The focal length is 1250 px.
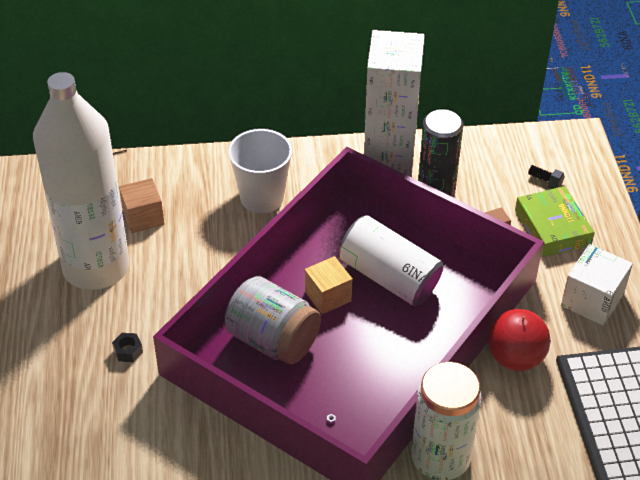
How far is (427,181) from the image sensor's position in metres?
1.679

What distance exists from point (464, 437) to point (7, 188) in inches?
29.70

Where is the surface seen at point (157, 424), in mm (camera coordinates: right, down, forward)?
(-191, 216, 1465)

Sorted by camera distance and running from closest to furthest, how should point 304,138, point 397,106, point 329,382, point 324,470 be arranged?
point 324,470, point 329,382, point 397,106, point 304,138

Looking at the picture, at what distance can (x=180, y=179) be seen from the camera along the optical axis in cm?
174.3

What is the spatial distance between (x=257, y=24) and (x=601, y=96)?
1.518 meters

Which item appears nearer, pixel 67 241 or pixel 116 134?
pixel 67 241

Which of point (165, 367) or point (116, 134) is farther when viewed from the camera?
point (116, 134)

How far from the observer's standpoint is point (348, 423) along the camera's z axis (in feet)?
4.802

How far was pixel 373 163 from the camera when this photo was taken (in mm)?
1659

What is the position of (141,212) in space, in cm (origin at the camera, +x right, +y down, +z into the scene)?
(-23.6, -3.6, 165.1)

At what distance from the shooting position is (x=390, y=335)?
1.553 m

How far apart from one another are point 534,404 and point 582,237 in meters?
0.268

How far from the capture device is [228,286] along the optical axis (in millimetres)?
1550

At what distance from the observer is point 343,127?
2.204 metres

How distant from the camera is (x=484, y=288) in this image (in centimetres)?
160.6

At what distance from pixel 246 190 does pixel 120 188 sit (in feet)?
0.551
